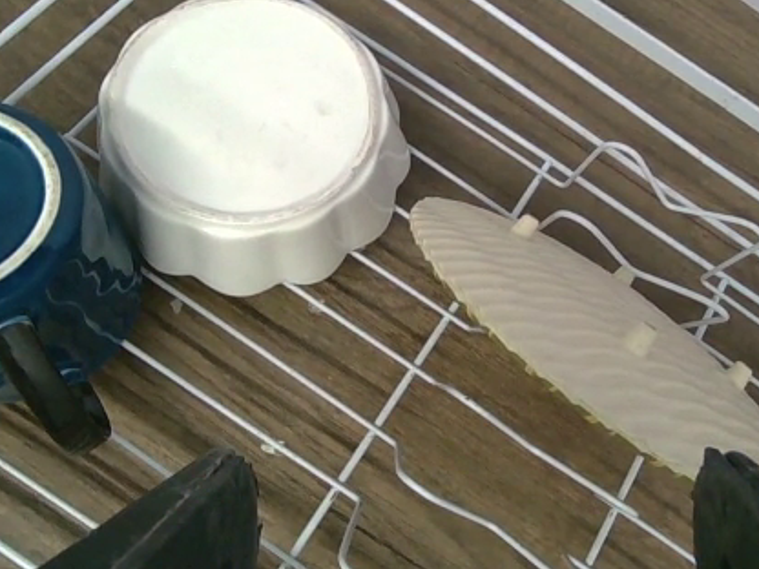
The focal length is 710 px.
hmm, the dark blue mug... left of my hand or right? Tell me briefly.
Left.
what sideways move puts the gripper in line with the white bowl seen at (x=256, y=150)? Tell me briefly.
About 9.0 cm to the left, I think.
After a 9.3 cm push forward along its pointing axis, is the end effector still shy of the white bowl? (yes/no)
yes
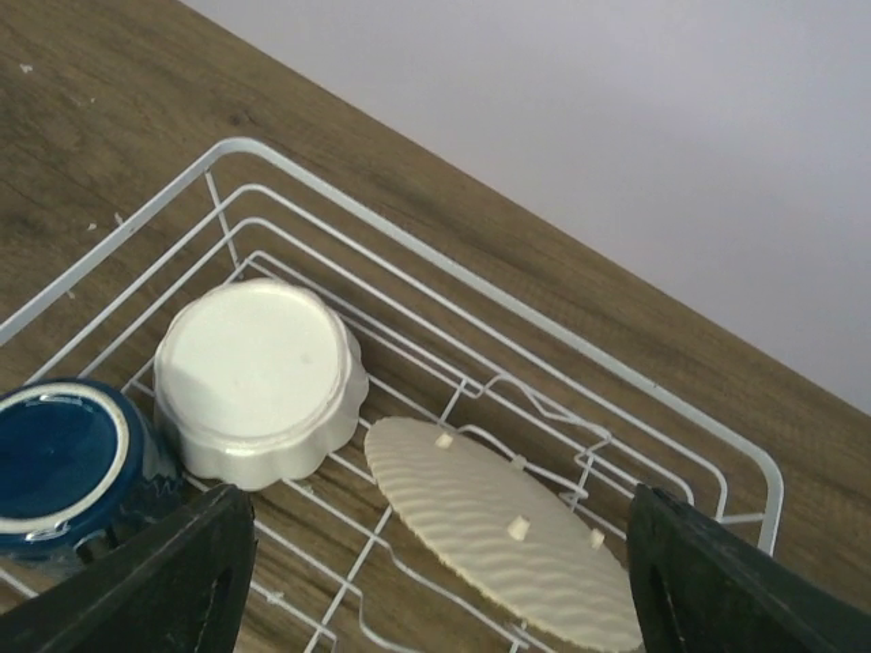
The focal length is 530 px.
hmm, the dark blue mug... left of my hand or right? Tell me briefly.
Left.
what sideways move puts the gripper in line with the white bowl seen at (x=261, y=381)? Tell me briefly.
About 10.8 cm to the left, I think.
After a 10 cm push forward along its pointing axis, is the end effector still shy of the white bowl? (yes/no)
yes
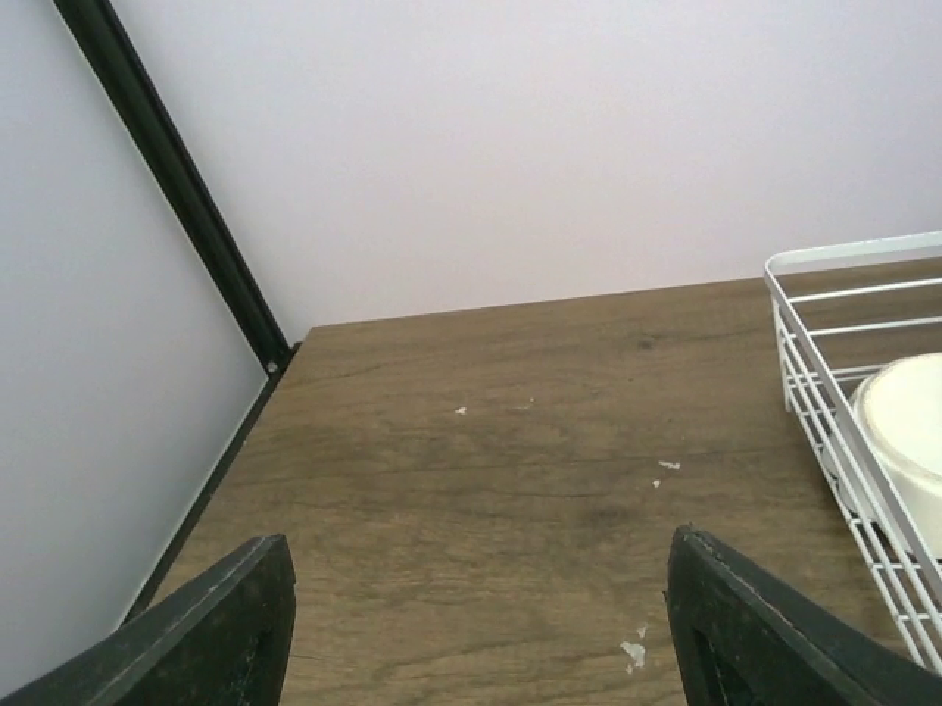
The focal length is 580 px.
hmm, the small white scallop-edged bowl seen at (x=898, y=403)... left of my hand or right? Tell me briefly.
Right.
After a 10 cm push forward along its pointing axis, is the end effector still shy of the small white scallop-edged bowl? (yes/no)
yes
